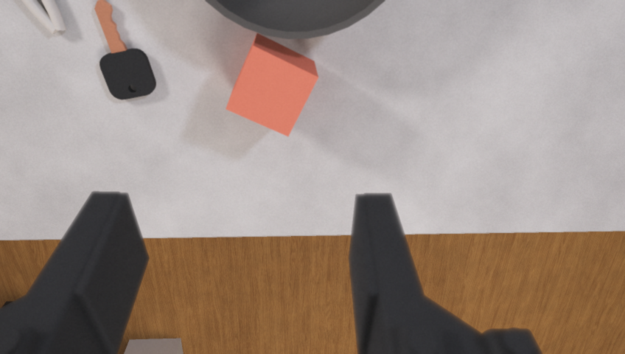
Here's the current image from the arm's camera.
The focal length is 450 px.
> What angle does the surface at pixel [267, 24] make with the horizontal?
approx. 76°
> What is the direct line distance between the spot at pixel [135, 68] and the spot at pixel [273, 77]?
approx. 7 cm
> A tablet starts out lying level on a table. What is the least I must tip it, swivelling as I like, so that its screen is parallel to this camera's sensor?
approx. 27°
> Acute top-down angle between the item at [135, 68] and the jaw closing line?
approx. 79°
